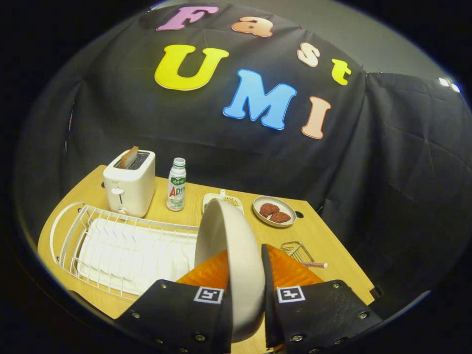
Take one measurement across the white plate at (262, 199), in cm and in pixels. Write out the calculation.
Physical size ≈ 19.8 cm
Edge pixels: (253, 201), (294, 222)
Size in pixels = √((294 - 253)² + (222 - 201)²) = 46 px
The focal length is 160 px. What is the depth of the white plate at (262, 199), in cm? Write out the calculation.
Distance = focal length × physical size / size in pixels = 160 × 19.8 / 46 = 68.9 cm
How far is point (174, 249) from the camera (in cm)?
35.2
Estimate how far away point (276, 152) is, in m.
0.896
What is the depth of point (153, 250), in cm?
31.9
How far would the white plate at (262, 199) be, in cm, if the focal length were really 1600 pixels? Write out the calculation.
Distance = focal length × physical size / size in pixels = 1600 × 19.8 / 46 = 688.7 cm
